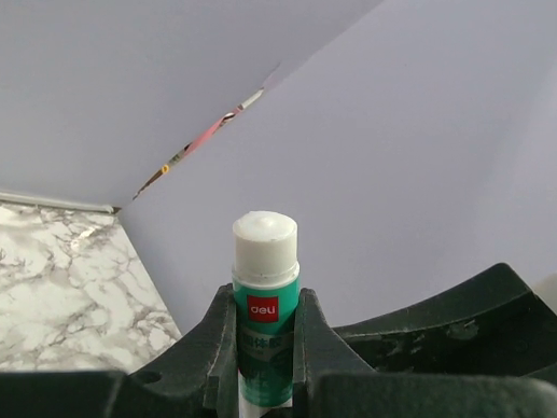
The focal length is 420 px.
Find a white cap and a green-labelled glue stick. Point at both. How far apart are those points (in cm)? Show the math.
White cap: pixel (264, 234), depth ≈ 11.3 cm
Green-labelled glue stick: pixel (267, 266), depth ≈ 11.4 cm
Gap in the image plane ≈ 0.9 cm
Depth gap = 11.4 - 11.3 = 0.1 cm
Distance = √(gap in the image plane² + depth gap²) = √(0.9² + 0.1²) = 0.9 cm
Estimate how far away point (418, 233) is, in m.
0.732
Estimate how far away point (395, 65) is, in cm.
75.3
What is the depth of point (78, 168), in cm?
72.2
